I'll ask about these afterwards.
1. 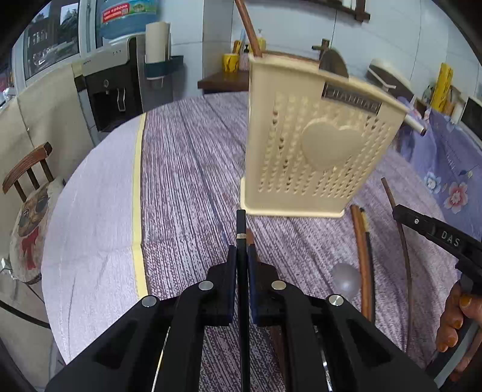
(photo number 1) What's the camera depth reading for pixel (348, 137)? 4.8 inches.
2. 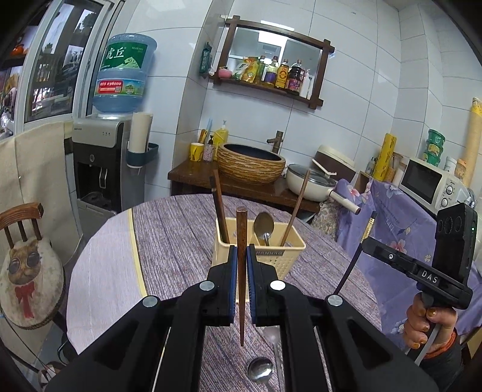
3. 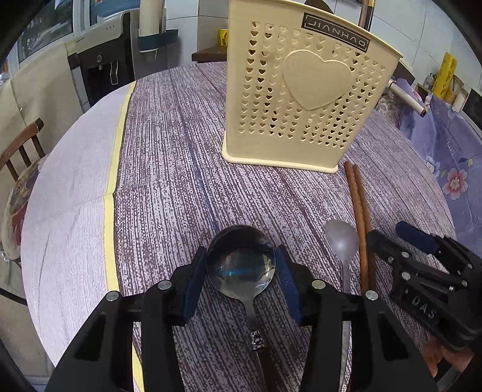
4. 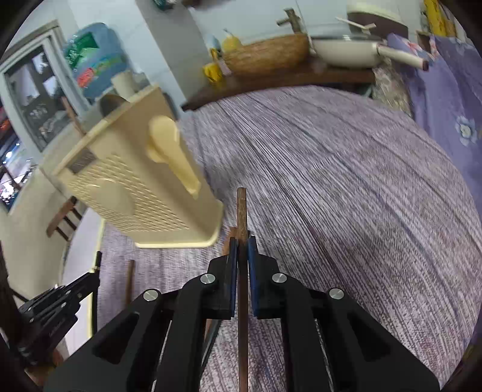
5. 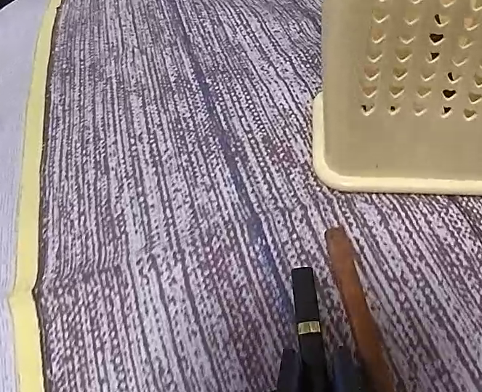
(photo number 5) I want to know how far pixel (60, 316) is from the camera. 5.7 inches.
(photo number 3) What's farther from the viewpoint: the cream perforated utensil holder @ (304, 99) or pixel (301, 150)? Pixel (301, 150).
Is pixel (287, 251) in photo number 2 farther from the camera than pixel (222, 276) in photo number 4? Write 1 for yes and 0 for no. 1
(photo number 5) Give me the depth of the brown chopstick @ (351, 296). 5.2 inches.
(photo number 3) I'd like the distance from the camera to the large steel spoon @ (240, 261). 4.2 inches.
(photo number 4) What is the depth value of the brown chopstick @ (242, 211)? 5.3 inches.
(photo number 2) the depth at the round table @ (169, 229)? 18.5 inches.
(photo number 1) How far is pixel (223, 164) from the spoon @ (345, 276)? 8.2 inches.
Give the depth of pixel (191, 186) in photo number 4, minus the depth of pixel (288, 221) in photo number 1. -1.3 inches.
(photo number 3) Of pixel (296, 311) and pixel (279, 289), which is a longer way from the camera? Pixel (279, 289).
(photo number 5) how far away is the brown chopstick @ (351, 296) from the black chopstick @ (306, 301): 0.6 inches.
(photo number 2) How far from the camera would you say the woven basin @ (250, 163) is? 33.4 inches.
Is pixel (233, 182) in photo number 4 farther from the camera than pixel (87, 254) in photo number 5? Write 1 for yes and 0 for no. 1
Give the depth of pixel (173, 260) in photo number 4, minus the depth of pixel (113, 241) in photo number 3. 2.8 inches.
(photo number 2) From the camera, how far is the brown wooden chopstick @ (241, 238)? 4.6 inches.
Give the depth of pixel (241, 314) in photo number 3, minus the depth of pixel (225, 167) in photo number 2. -31.8 inches.
